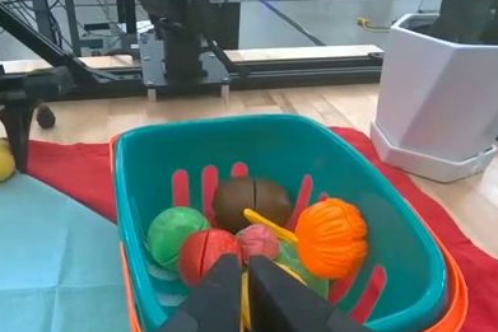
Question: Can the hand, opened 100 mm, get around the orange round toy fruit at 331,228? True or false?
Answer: True

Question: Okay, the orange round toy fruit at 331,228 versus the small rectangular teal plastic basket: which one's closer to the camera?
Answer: The orange round toy fruit

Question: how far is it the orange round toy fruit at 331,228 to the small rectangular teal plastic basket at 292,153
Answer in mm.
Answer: Approx. 106 mm

